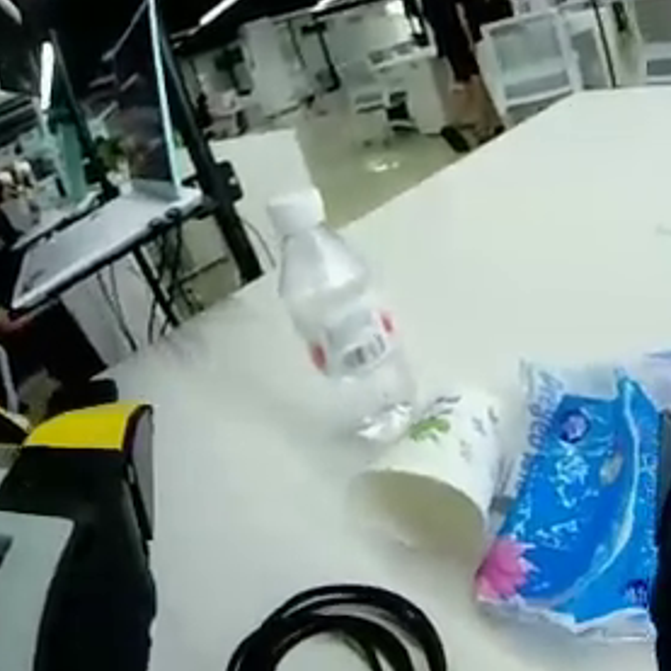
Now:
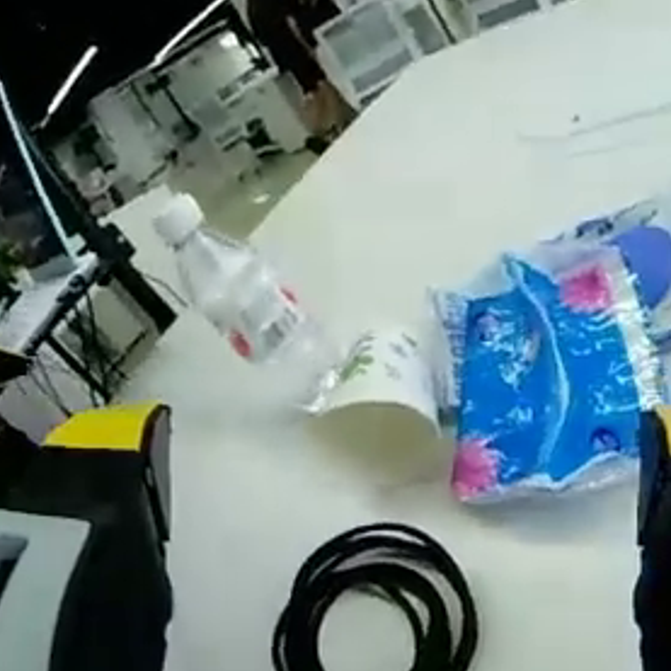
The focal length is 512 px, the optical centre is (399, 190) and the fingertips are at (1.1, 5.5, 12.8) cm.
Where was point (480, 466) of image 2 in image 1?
[510, 570]
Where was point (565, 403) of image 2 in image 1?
[620, 545]
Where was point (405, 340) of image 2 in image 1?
[489, 415]
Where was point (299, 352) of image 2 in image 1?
[375, 380]
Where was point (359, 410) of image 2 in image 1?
[417, 481]
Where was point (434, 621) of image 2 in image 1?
out of view
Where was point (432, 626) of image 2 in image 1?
out of view
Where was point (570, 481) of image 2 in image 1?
[590, 627]
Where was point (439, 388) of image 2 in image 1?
[502, 474]
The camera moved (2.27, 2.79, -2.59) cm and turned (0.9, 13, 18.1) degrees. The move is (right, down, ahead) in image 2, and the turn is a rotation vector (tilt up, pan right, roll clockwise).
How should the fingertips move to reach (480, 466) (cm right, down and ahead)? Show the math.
Match in image 1: (510, 570)
Lens distortion: too large to triangulate
Depth by eye ≈ 22.1 cm
Right of the camera ≈ 4.0 cm
Down from the camera ≈ 13.4 cm
From the fingertips = (right, down, depth) - fingertips = (4.0, 13.4, 22.1) - (1.1, 5.5, 12.8) = (2.9, 7.9, 9.3) cm
Between the fingers? no
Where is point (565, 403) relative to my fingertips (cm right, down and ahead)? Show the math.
Match in image 1: (620, 545)
Lens distortion: too large to triangulate
Depth by eye ≈ 20.9 cm
Right of the camera ≈ 7.5 cm
Down from the camera ≈ 9.7 cm
From the fingertips = (right, down, depth) - fingertips = (7.5, 9.7, 20.9) - (1.1, 5.5, 12.8) = (6.4, 4.2, 8.1) cm
Between the fingers? no
